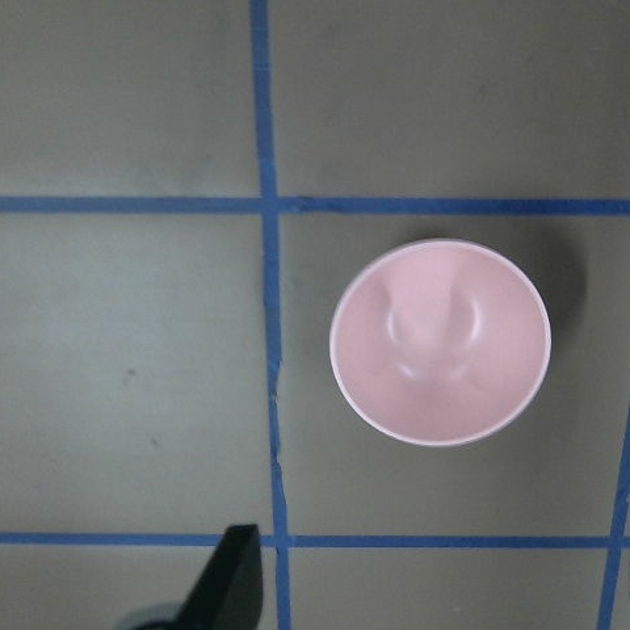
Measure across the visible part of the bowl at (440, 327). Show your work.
True span ~ 12.1 cm
Opposite edges: (330, 342), (550, 342)
Span in the image = 550 - 330 = 220 px
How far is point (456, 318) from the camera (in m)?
0.381
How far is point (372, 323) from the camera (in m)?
0.375
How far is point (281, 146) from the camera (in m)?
0.353
